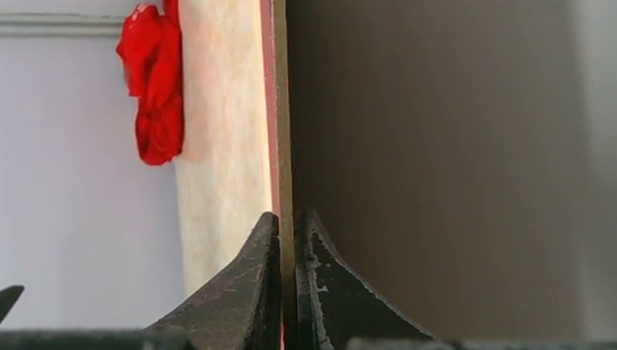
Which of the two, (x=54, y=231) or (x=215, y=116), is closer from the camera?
(x=215, y=116)

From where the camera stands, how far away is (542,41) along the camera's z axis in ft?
0.606

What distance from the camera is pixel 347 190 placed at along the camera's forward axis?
0.328 m

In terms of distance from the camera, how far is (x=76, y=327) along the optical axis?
3.025ft

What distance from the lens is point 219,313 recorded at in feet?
0.271

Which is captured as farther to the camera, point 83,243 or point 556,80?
point 83,243

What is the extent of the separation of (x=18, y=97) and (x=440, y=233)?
873 mm

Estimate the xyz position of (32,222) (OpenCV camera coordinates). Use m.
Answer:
(-0.446, 0.075, 0.912)

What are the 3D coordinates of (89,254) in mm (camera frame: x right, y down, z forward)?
(-361, 131, 939)

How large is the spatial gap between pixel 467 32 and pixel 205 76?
1.661 ft

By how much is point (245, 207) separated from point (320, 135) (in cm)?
21.1

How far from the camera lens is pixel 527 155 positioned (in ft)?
0.644

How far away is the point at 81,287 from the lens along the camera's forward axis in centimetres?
93.1

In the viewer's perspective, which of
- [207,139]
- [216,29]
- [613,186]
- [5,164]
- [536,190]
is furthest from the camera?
[5,164]

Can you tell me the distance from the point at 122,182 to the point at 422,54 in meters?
0.811

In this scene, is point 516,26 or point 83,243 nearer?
point 516,26

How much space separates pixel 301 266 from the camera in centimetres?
10.6

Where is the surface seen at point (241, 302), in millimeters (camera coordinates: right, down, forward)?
(-10, 19, 88)

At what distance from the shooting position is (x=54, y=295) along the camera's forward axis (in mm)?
915

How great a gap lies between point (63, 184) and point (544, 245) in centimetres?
88.7

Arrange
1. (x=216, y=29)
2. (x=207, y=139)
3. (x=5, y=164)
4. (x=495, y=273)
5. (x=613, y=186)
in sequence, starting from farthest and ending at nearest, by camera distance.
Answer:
1. (x=5, y=164)
2. (x=207, y=139)
3. (x=216, y=29)
4. (x=495, y=273)
5. (x=613, y=186)

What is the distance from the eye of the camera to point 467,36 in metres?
0.220

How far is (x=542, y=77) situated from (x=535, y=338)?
0.294 feet
